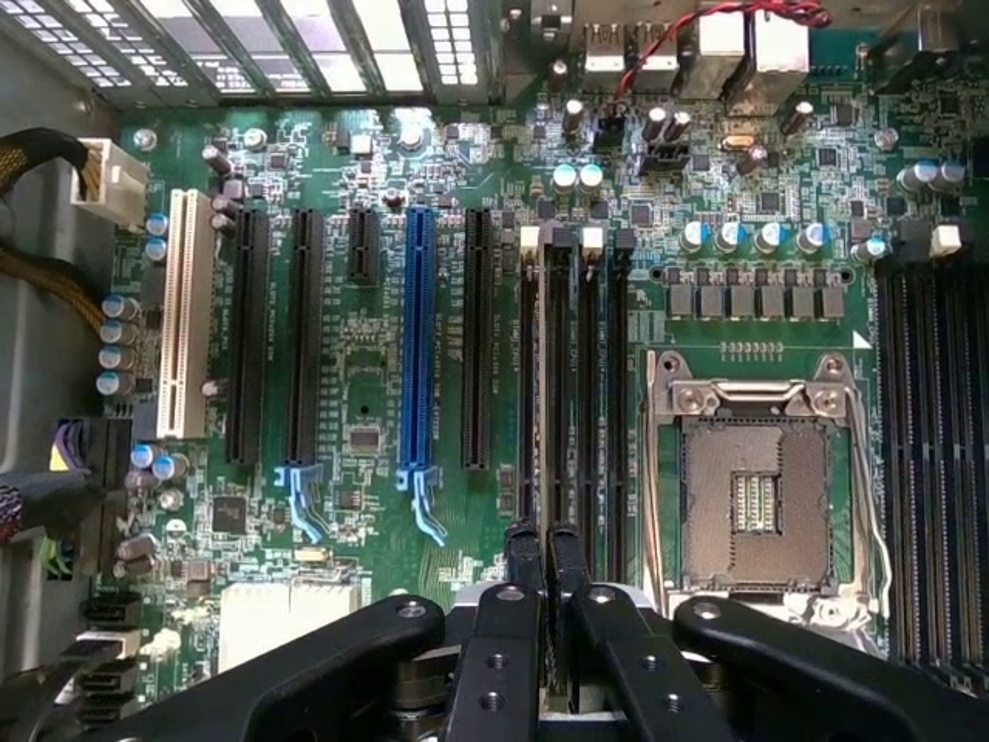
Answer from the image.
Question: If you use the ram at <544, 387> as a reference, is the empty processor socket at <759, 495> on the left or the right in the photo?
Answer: right

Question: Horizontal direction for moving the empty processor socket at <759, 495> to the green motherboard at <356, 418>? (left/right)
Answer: left

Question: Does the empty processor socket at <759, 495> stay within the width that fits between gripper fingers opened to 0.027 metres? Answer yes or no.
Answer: no

